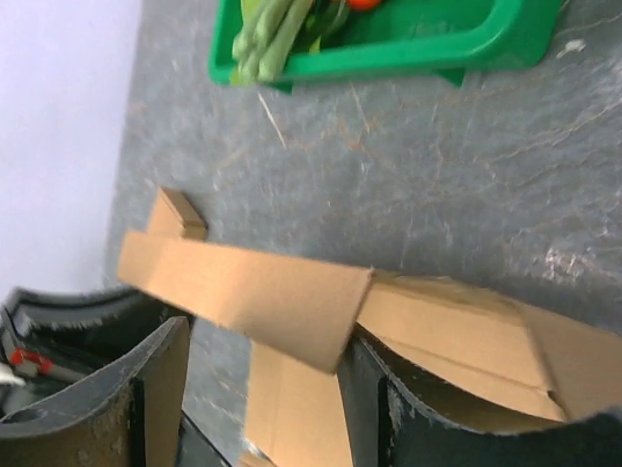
Prompt: For the green crate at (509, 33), what's the left/right correction for the gripper? (in mm) Leave out the unit. Positive means right.
Response: +100

Prompt: Along the gripper's forward direction, how far do the fingertips have left to the green crate? (in mm) Leave out the unit.
Response: 104

